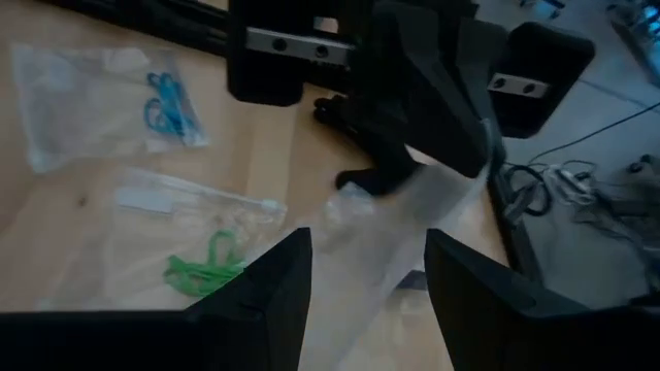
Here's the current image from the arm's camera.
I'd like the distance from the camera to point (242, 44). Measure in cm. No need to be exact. 15 cm
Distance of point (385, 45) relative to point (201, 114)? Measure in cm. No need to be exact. 29 cm
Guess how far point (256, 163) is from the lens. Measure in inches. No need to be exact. 15 in
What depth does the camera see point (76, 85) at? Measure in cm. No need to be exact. 34 cm
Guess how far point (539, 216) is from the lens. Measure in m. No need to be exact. 1.67 m
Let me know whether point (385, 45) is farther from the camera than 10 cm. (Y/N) Y
